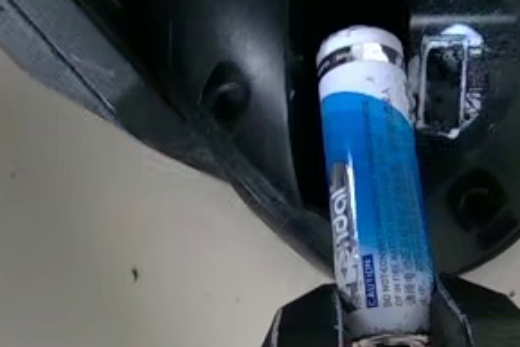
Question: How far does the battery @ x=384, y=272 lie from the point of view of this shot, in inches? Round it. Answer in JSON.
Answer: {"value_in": 4}

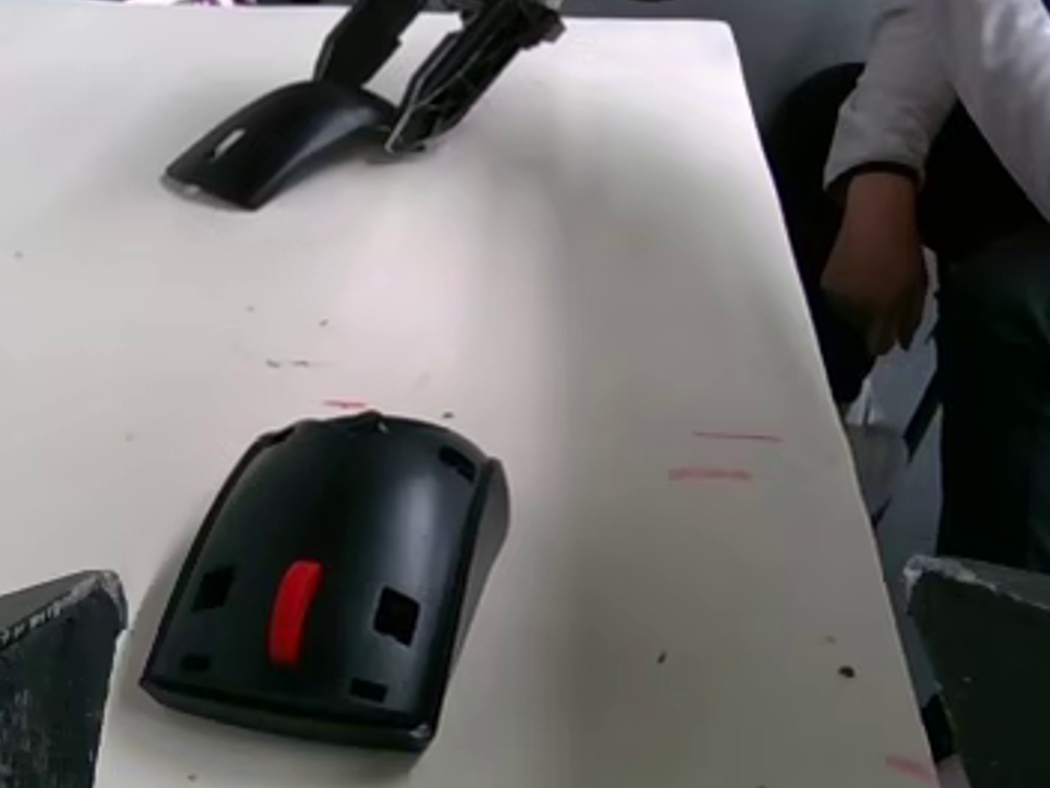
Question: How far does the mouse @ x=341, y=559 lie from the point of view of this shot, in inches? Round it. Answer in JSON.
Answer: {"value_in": 9}

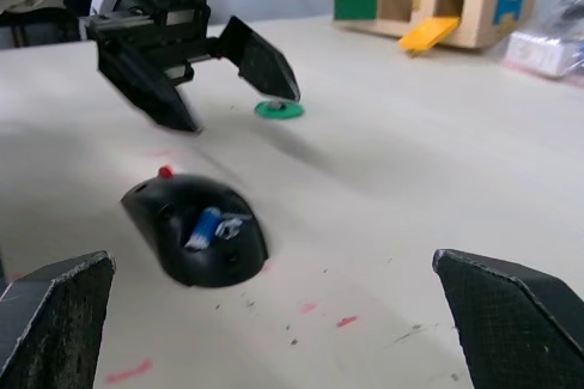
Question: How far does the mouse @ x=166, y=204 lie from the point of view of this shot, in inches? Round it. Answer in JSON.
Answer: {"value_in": 10}

